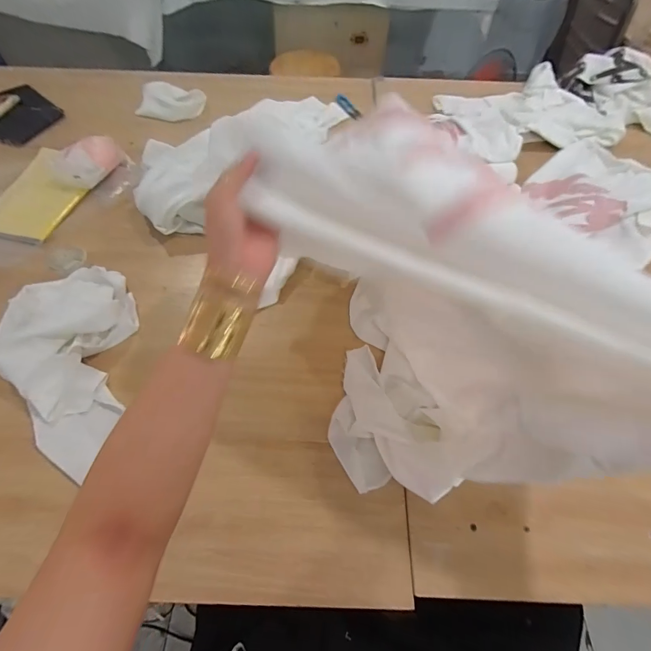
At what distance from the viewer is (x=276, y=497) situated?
17.62 inches

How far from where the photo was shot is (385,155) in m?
0.282

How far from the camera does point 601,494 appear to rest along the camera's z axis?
444 mm

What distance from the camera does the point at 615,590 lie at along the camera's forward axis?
0.409 metres

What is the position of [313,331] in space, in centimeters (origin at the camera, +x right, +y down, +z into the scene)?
(-2.0, 1.1, 57.2)

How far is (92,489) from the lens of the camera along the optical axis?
0.242m

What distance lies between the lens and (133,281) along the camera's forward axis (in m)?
0.621

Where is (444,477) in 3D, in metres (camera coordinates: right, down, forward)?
(0.140, 0.178, 0.403)

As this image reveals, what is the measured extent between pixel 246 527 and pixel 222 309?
30.3cm

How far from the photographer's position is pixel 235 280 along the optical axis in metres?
0.287

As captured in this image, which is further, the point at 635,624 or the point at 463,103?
the point at 635,624

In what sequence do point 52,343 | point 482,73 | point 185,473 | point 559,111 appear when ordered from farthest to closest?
point 482,73
point 559,111
point 52,343
point 185,473

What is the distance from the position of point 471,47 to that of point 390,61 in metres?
0.511

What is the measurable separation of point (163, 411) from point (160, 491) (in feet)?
0.190

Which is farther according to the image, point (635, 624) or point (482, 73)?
point (482, 73)

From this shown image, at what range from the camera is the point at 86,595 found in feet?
0.685

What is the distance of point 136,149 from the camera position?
31.36 inches

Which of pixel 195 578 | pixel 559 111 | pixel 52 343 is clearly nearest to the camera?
pixel 195 578

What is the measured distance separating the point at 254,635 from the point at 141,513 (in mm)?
268

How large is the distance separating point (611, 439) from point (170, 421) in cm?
36.5

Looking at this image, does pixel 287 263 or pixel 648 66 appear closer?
pixel 287 263

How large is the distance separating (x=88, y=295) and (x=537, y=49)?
9.150ft

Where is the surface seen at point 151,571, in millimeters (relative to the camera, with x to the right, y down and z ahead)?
(-124, 176, 245)
